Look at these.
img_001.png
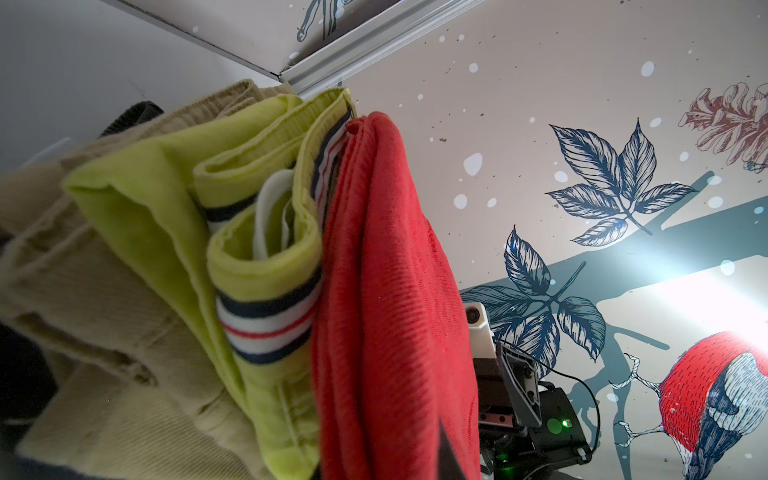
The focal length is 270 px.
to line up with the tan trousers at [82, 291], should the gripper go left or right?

Left.

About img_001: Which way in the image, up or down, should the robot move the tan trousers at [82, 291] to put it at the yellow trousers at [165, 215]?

Up.

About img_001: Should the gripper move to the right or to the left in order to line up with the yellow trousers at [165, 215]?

Left.

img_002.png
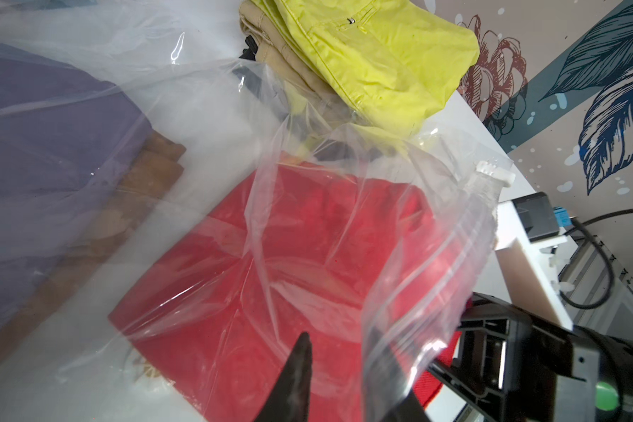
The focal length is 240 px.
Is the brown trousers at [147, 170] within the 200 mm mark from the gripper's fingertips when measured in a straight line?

No.

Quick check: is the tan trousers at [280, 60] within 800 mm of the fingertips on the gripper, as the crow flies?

Yes.

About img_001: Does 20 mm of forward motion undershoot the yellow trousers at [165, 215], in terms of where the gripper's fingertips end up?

No.

